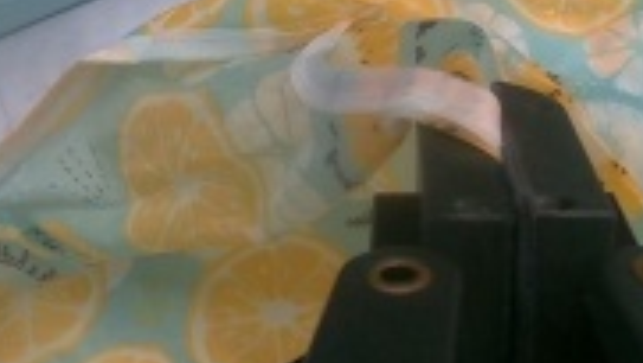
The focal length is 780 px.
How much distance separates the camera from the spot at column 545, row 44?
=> Around 27.8 centimetres.
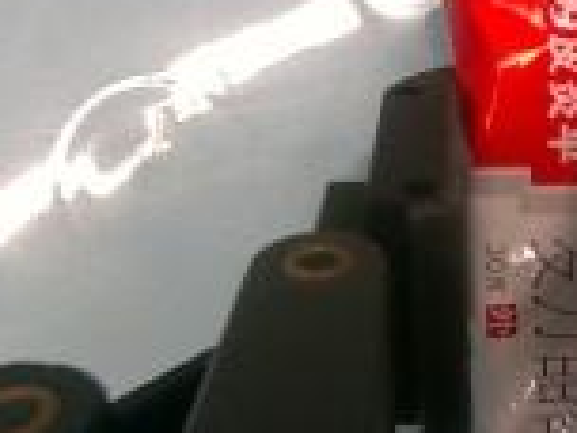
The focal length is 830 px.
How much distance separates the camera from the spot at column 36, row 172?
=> Around 11.8 centimetres.
